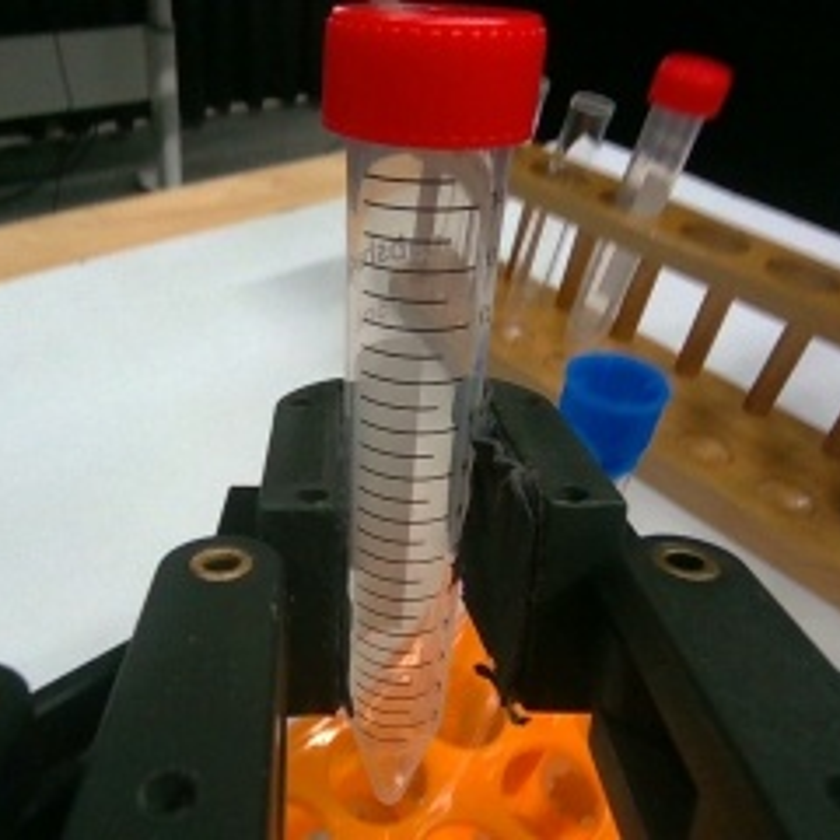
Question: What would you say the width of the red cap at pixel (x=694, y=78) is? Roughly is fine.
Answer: 20 millimeters

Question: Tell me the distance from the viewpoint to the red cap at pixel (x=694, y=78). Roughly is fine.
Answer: 220 millimeters

